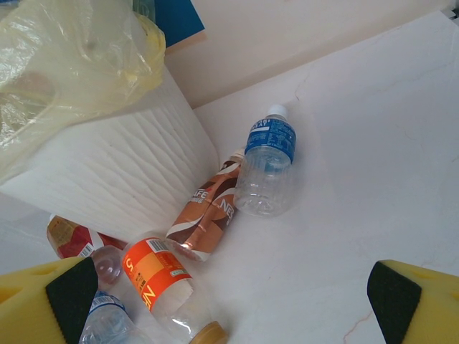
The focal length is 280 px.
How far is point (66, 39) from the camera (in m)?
0.196
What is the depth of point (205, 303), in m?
0.314
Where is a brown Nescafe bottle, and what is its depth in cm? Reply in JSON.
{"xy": [196, 231], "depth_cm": 32.7}
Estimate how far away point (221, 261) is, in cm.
35.4
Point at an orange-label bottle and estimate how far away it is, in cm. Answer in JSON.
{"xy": [152, 266], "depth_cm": 32.1}
